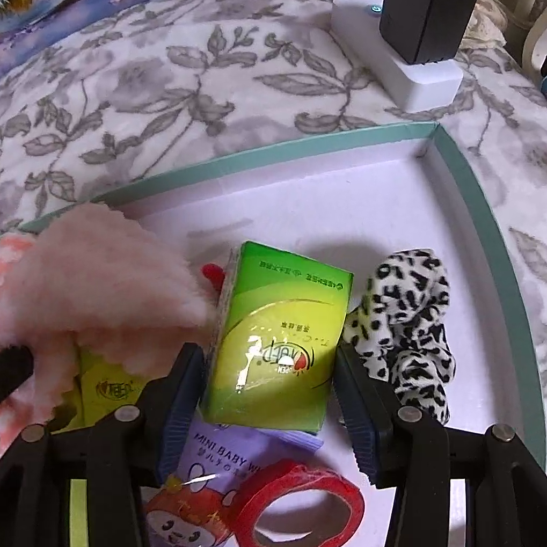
[request] Swinging the camera right or left would put the leopard-print scrunchie closer to the centre of view. Which is it?
[reply] Right
[request] Turn this picture upside down. Is the leopard-print scrunchie then on the left or right of the green tissue pack seen at (279, 336)?
[reply] Left
[request] Turning the picture a quarter turn clockwise, is the green tissue pack seen at (279, 336) then above or below the black charger?
[reply] Above
[request] Scanning the image like a line of English text, which would you come to first, the red tape roll or the black charger?
[reply] The red tape roll
[request] A person stands across from the camera looking straight at it. To that person, is the red tape roll on the left or right side of the purple wipes pack seen at (199, 492)?
[reply] Left
